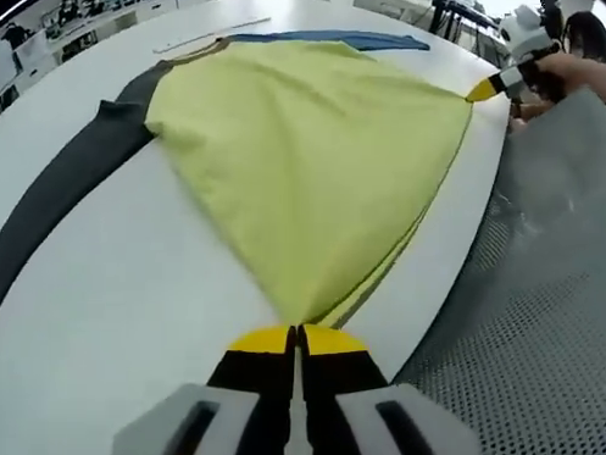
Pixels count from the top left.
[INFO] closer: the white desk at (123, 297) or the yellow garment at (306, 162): white desk
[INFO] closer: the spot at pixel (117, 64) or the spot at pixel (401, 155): spot at pixel (401, 155)
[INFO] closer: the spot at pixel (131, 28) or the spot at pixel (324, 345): spot at pixel (324, 345)
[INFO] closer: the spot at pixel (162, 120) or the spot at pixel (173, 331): spot at pixel (173, 331)
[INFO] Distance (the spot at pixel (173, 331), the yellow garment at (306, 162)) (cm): 14.8
